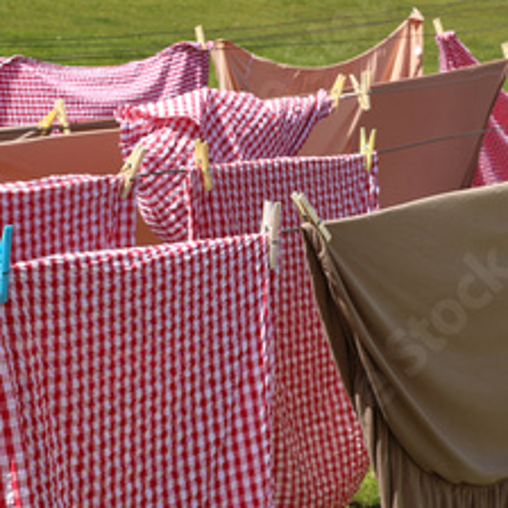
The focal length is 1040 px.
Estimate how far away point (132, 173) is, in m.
2.193
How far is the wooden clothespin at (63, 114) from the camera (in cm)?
298.8
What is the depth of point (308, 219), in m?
2.000
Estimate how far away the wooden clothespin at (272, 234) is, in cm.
203.9
